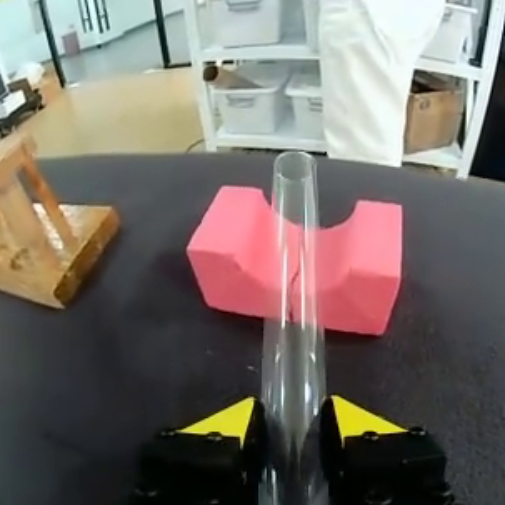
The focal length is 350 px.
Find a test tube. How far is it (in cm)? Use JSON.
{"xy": [294, 497], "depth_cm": 9.2}
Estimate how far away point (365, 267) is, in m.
0.12
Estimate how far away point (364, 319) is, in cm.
14.0
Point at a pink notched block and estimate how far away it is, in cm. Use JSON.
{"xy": [230, 250], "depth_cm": 13.2}
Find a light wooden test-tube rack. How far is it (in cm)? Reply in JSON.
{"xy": [30, 250], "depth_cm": 14.7}
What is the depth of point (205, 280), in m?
0.14
